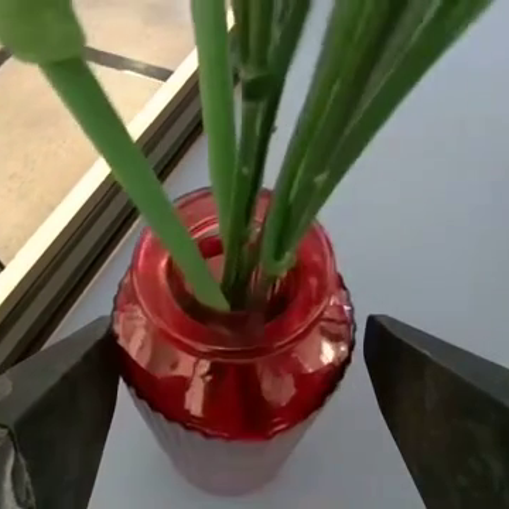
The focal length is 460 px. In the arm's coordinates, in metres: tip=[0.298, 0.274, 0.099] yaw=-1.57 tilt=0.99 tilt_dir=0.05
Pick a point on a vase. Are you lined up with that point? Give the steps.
Vase: pixel (232, 345)
Spot straight below the gripper: (243, 338)
Error right in the image ≈ -0.003 m
Error up in the image ≈ -0.014 m
Image right, in the arm's axes = (cos(yaw), sin(yaw)) = (cos(-1.57), sin(-1.57)) = (0.001, -1.000)
Image up, in the arm's axes = (-sin(yaw), cos(yaw)) = (1.000, 0.001)
Move = error right × image right + error up × image up = -0.003 × (0.001, -1.000) + (-0.014) × (1.000, 0.001) = (-0.014, 0.003) m
Target = tip + move = (0.298, 0.274) + (-0.014, 0.003) = (0.284, 0.277) m
Distance to move = √((-0.014)² + 0.003²) = 0.014 m
Lined up (within 0.02 m)? 0.014 < 0.02, so yes
